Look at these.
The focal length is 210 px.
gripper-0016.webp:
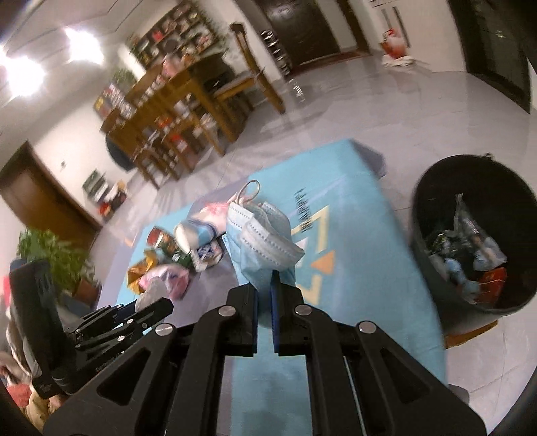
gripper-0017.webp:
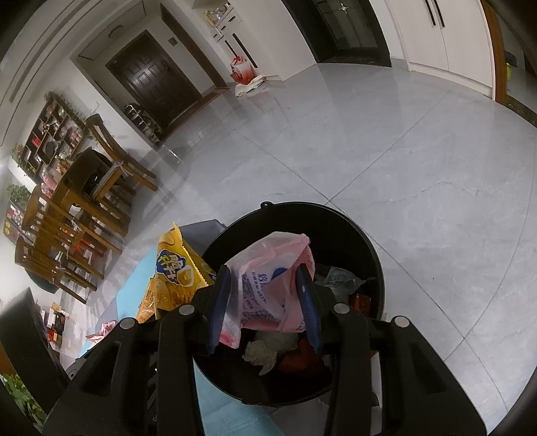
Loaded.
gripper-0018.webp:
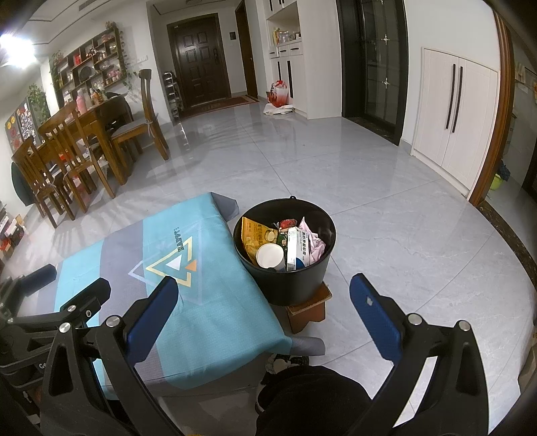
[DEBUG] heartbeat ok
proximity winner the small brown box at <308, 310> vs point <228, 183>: The small brown box at <308, 310>.
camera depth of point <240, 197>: 1147 millimeters.
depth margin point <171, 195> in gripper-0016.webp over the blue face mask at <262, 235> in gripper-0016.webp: 1487 millimeters.
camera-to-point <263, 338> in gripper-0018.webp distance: 311 millimeters.
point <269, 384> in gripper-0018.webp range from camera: 351 millimeters.
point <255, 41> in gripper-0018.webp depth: 2384 millimeters.
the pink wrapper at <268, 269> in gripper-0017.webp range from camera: 114 millimeters.
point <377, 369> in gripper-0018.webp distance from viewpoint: 439 millimeters.
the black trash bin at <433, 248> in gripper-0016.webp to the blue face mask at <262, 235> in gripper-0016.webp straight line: 331 millimeters.
